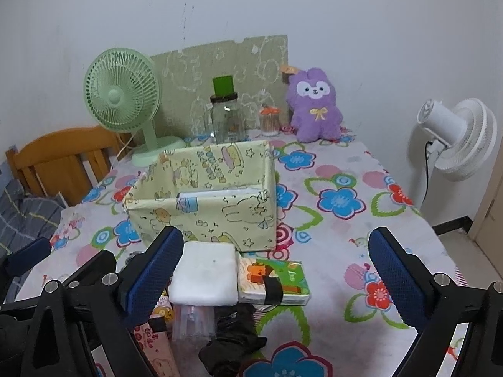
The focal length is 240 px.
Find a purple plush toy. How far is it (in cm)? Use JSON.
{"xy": [310, 96], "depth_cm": 59.3}
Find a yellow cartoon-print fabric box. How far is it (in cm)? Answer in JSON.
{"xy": [205, 197], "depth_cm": 25.5}
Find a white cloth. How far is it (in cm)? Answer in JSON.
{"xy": [205, 271], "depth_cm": 22.3}
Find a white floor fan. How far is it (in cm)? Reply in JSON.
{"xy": [464, 133], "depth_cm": 55.2}
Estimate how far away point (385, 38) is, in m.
0.620
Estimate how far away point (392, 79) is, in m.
0.683
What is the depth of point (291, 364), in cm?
16.3
